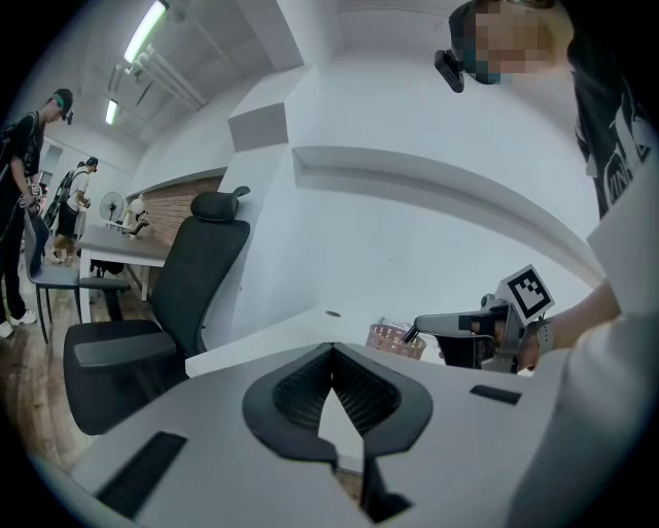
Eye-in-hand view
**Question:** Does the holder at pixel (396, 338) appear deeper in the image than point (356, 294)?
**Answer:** no

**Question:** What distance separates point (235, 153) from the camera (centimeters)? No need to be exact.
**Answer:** 75 centimeters

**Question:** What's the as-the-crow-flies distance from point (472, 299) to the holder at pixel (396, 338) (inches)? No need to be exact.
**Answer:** 26 inches

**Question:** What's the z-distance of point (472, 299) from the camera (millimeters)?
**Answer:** 569 millimeters

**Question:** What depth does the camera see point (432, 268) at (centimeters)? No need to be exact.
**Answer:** 63 centimeters

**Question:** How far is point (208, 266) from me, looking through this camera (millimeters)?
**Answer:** 458 millimeters

